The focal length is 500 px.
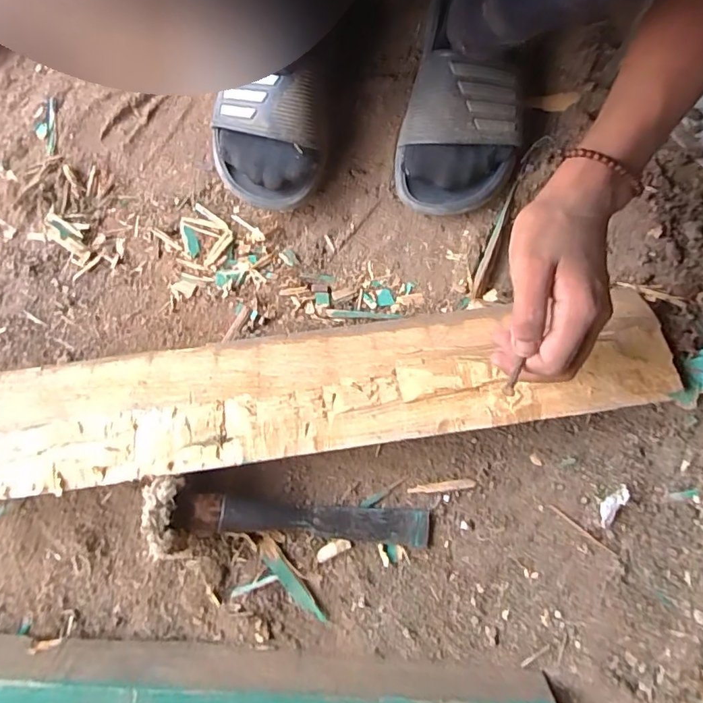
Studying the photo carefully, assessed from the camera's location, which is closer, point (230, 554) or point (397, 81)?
point (230, 554)

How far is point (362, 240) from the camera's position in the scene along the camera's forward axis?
461mm

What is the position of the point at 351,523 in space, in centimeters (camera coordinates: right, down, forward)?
(0.0, 12.9, 41.2)

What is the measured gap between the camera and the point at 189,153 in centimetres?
46.6

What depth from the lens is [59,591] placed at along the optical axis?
0.415 meters

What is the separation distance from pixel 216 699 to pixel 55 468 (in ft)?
0.644

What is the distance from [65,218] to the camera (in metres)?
0.443

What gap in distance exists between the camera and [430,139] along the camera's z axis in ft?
1.388

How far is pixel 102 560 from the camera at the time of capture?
0.415 metres

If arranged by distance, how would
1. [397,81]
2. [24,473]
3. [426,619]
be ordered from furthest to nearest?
[397,81], [426,619], [24,473]

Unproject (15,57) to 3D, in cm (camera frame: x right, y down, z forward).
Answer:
(-34.7, -30.5, 47.3)

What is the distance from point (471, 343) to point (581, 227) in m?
0.133

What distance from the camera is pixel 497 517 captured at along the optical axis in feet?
1.389

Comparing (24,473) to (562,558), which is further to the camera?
(562,558)

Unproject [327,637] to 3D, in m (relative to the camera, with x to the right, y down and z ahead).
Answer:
(-0.018, 0.209, 0.413)

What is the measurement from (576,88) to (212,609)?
22.30 inches

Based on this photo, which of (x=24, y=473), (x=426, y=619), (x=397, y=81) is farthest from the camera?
(x=397, y=81)

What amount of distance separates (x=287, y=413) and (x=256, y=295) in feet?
0.381

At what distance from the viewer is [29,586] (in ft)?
1.358

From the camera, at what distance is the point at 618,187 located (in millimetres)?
303

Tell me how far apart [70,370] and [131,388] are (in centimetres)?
6.2

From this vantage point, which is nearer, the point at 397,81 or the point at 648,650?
the point at 648,650

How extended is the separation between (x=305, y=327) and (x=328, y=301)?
0.031 meters
